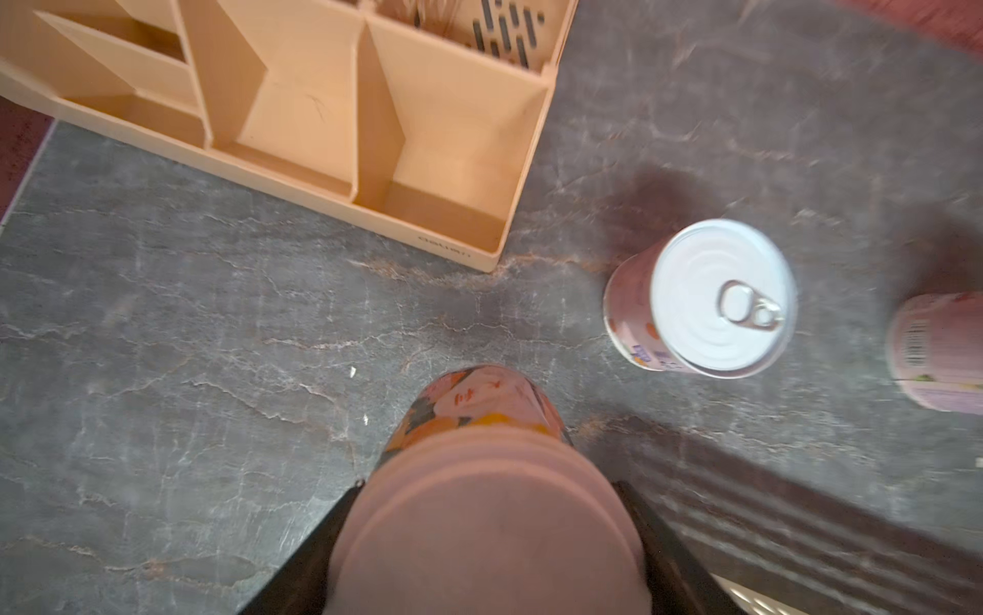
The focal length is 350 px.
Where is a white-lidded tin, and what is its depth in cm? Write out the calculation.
Position in the image: (701, 302)
Endpoints: (692, 371), (710, 219)
Size in the image = sqrt((710 - 692)^2 + (371 - 219)^2) = 153 px
Actual size ≈ 7.3 cm
Depth = focal length * actual size / size in the image = 350 * 7.3 / 153 = 16.7 cm
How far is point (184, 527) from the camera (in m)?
0.205
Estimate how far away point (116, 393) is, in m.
0.211
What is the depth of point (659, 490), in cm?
22.2
